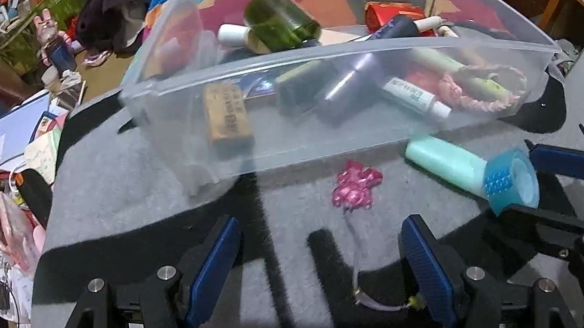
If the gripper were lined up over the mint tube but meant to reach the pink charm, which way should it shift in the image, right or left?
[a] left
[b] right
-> a
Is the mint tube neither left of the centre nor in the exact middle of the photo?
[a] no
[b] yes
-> b
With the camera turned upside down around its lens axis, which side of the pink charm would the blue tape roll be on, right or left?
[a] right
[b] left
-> b
